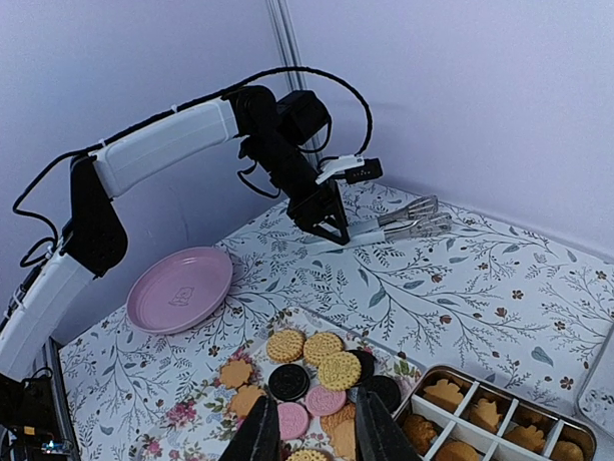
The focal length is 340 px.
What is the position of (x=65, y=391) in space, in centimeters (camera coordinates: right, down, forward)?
(-38.7, 25.6, 41.0)

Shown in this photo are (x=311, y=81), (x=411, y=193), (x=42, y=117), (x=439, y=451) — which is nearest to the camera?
(x=439, y=451)

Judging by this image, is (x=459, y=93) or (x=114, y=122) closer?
(x=459, y=93)

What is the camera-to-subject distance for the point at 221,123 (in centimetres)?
38.6

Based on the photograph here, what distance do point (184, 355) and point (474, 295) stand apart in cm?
40.2

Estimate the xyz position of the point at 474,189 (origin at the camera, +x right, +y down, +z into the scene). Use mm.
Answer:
(294, -72, 550)

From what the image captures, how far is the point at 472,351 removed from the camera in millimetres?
342

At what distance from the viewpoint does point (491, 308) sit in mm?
382

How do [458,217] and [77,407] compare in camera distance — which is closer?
[77,407]

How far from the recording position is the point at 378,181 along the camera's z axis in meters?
0.723

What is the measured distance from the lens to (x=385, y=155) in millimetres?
669

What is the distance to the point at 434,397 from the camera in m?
0.286

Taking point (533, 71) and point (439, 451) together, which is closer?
point (439, 451)

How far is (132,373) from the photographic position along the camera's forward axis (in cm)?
42.2

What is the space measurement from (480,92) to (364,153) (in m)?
0.302

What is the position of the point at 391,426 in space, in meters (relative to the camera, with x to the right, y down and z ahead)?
(0.020, 0.047, 0.071)

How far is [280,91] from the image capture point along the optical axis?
2.390ft

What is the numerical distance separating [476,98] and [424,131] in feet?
0.414

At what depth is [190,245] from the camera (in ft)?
2.303

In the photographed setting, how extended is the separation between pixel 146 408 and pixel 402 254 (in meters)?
0.427

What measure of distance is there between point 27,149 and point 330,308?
55.5 cm

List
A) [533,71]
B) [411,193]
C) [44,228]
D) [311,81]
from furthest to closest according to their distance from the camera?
[311,81], [411,193], [44,228], [533,71]

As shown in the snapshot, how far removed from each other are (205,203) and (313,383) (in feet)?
1.518
